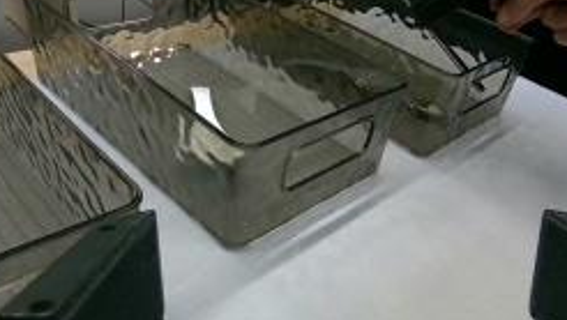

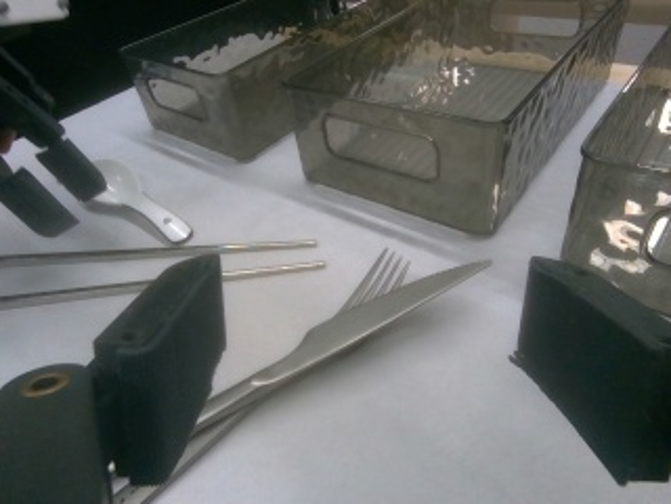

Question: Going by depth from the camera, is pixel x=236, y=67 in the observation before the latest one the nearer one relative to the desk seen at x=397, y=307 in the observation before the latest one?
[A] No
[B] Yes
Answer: [A] No

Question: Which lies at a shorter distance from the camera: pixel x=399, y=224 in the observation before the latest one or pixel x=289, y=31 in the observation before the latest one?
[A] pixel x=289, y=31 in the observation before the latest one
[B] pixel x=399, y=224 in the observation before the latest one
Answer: [B] pixel x=399, y=224 in the observation before the latest one

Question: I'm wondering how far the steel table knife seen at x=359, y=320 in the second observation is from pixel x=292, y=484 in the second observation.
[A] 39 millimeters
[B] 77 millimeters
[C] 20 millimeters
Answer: [B] 77 millimeters

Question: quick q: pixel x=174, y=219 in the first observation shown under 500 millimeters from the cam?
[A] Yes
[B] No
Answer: [A] Yes

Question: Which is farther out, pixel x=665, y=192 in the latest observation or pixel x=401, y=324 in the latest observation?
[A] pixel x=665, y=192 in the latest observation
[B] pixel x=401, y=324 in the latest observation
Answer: [B] pixel x=401, y=324 in the latest observation

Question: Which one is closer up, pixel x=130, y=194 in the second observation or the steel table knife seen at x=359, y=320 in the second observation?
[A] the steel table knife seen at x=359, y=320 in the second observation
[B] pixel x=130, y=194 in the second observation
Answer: [A] the steel table knife seen at x=359, y=320 in the second observation

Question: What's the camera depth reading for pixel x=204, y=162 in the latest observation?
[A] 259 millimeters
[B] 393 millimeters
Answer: [B] 393 millimeters

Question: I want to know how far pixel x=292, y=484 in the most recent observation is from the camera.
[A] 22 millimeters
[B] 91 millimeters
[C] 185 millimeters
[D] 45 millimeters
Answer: [C] 185 millimeters

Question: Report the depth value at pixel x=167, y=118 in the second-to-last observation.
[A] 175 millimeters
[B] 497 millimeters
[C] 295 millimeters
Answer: [C] 295 millimeters

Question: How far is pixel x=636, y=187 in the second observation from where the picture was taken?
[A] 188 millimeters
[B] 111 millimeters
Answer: [A] 188 millimeters

